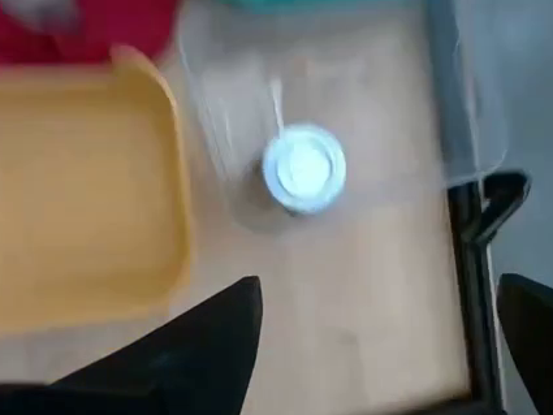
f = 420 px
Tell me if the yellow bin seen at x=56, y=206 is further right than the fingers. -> no
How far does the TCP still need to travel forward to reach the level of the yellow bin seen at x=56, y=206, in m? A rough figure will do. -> 0.18m
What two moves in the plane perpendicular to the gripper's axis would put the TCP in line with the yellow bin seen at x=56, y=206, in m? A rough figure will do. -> left by 0.21m; down by 0.03m
